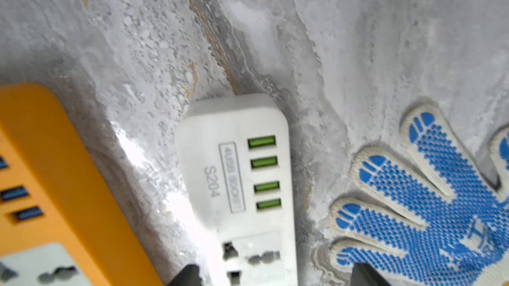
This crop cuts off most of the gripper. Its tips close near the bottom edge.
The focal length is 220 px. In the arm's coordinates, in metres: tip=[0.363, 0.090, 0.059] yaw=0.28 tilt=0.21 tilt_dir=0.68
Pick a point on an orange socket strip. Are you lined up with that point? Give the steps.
Orange socket strip: at (58, 261)
Spot straight below the gripper: (270, 239)
Offset right in the picture ≈ -0.098 m
Offset up in the picture ≈ 0.002 m
Picture right, in the arm's axes = (cos(yaw), sin(yaw)) = (cos(0.28), sin(0.28)) = (0.961, 0.276)
Picture up, in the arm's axes = (-sin(yaw), cos(yaw)) = (-0.276, 0.961)
Move = offset right × picture right + offset up × picture up = -0.098 × (0.961, 0.276) + 0.002 × (-0.276, 0.961) = (-0.095, -0.025) m
Goal = tip + move = (0.363, 0.090) + (-0.095, -0.025) = (0.268, 0.065) m
Length of the move = √((-0.095)² + (-0.025)²) = 0.098 m
Lined up (within 0.02 m)? 0.098 ≥ 0.02, so no
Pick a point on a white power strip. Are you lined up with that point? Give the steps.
White power strip: at (231, 131)
Spot straight below the gripper: (270, 239)
Offset right in the picture ≈ -0.015 m
Offset up in the picture ≈ 0.056 m
Picture right, in the arm's axes = (cos(yaw), sin(yaw)) = (cos(0.28), sin(0.28)) = (0.961, 0.276)
Picture up, in the arm's axes = (-sin(yaw), cos(yaw)) = (-0.276, 0.961)
Move = offset right × picture right + offset up × picture up = -0.015 × (0.961, 0.276) + 0.056 × (-0.276, 0.961) = (-0.030, 0.050) m
Goal = tip + move = (0.363, 0.090) + (-0.030, 0.050) = (0.333, 0.140) m
Length of the move = √((-0.030)² + 0.050²) = 0.058 m
Lined up (within 0.02 m)? 0.058 ≥ 0.02, so no
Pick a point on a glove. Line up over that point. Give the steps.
Glove: at (448, 238)
Spot straight below the gripper: (270, 239)
Offset right in the picture ≈ 0.150 m
Offset up in the picture ≈ -0.044 m
Picture right, in the arm's axes = (cos(yaw), sin(yaw)) = (cos(0.28), sin(0.28)) = (0.961, 0.276)
Picture up, in the arm's axes = (-sin(yaw), cos(yaw)) = (-0.276, 0.961)
Move = offset right × picture right + offset up × picture up = 0.150 × (0.961, 0.276) + (-0.044) × (-0.276, 0.961) = (0.156, -0.001) m
Goal = tip + move = (0.363, 0.090) + (0.156, -0.001) = (0.519, 0.089) m
Length of the move = √(0.156² + (-0.001)²) = 0.156 m
Lined up before the move (within 0.02 m)? 0.156 ≥ 0.02, so no
